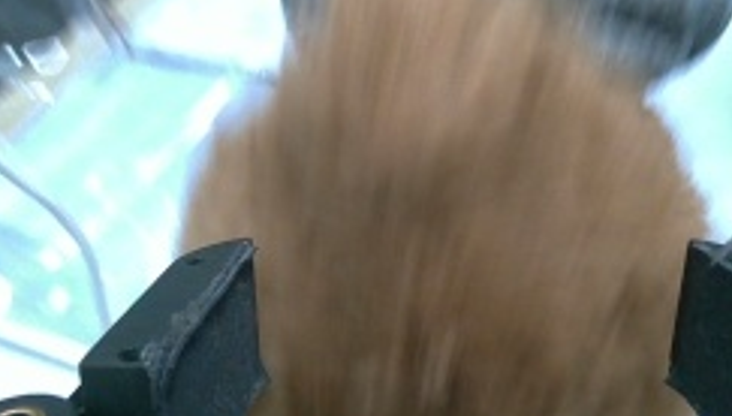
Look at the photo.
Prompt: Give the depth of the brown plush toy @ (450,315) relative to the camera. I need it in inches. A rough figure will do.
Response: 5

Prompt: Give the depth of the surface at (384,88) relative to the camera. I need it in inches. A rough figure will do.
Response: 5

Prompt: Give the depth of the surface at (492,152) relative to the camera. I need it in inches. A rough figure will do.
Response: 5

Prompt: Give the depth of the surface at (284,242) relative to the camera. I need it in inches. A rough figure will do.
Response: 5

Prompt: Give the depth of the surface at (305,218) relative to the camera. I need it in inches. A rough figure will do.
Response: 5

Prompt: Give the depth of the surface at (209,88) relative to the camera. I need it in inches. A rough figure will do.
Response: 19

